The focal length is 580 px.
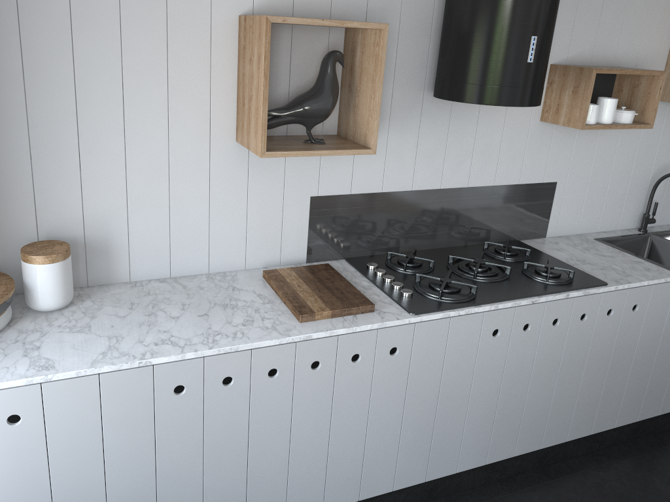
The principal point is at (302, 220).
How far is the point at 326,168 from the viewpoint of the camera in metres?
2.38

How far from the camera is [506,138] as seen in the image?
269 cm

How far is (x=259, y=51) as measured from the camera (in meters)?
1.88

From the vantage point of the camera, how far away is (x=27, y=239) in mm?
2017

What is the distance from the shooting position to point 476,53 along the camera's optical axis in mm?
2098

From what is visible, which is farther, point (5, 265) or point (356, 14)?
point (356, 14)

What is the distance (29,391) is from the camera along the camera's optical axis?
160 cm

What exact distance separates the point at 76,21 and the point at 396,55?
1211mm

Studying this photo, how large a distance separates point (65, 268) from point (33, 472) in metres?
0.62

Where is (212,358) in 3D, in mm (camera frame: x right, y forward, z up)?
(-275, 1789, -429)

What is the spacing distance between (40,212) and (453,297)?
5.01 feet

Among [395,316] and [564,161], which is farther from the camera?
[564,161]

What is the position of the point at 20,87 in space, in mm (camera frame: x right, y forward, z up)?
(-907, 1864, 429)

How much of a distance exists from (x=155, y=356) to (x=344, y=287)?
2.55 feet

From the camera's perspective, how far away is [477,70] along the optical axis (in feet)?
6.92

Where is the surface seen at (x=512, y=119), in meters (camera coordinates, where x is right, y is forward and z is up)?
(0.97, 2.67, 0.47)

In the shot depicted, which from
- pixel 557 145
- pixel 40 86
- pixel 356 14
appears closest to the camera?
pixel 40 86

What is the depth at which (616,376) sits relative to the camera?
8.64ft

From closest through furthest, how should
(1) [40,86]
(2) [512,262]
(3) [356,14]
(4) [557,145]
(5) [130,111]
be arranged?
(1) [40,86] < (5) [130,111] < (3) [356,14] < (2) [512,262] < (4) [557,145]

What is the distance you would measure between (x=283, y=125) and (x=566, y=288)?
133cm

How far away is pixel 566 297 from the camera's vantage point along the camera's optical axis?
2.33 metres

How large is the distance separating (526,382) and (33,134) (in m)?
2.12
